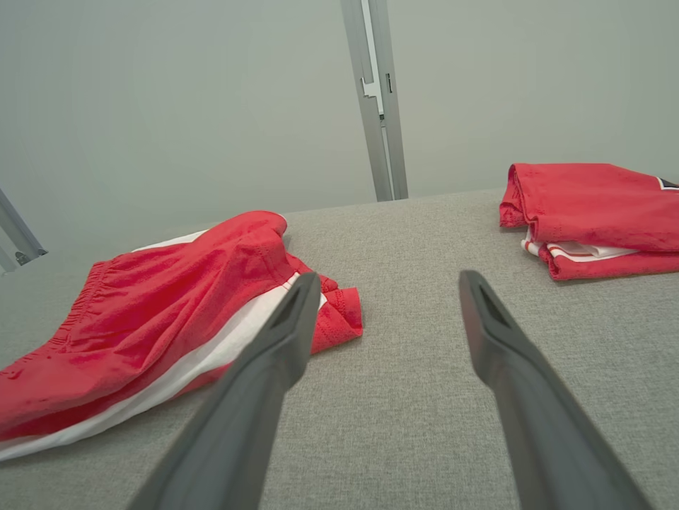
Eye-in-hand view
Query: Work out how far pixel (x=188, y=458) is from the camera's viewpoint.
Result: That's 5.9 centimeters.
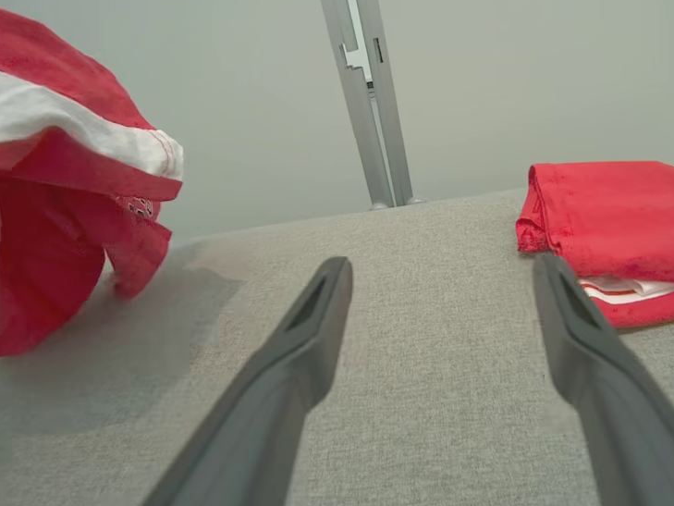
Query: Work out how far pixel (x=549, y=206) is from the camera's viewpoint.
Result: That's 31.8 centimeters.
